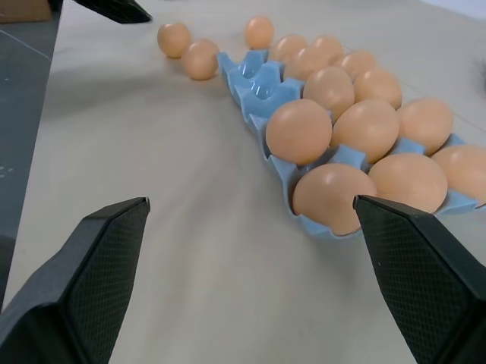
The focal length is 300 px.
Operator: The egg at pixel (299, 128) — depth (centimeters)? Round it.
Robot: 19 cm
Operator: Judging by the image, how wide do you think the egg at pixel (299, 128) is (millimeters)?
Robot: 41 mm
